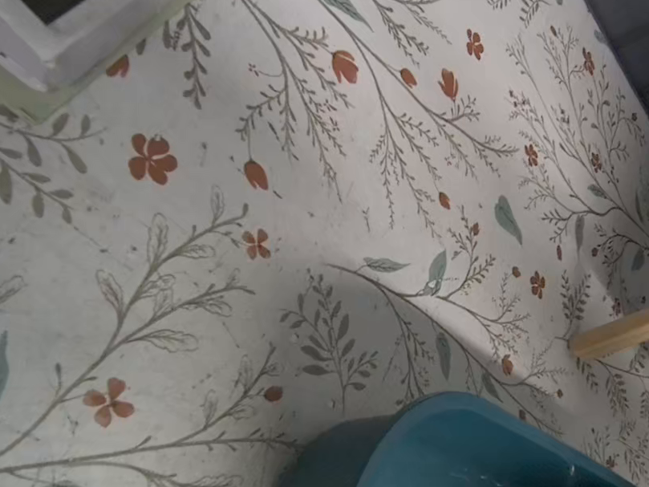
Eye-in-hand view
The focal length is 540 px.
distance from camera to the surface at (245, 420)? The camera is 20.3 cm from the surface at (245, 420).
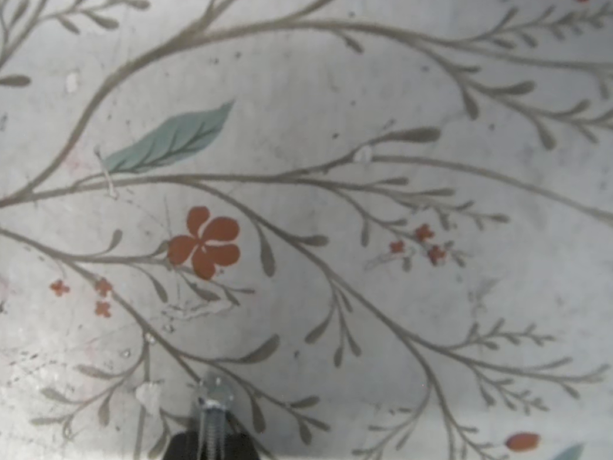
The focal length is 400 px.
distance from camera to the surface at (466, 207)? The camera is 9.9 cm from the surface at (466, 207).
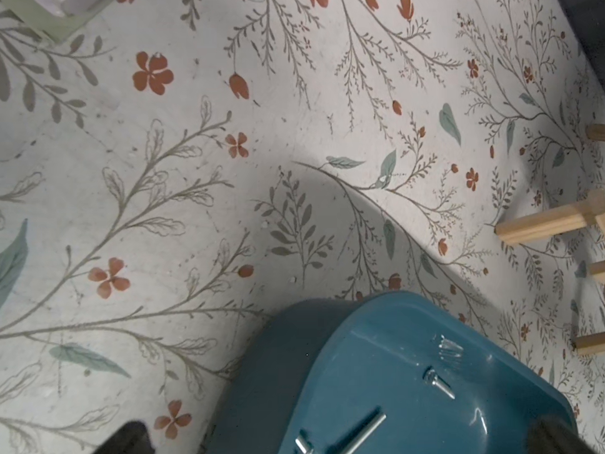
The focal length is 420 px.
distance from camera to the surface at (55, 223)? The camera is 15.8 cm from the surface at (55, 223).
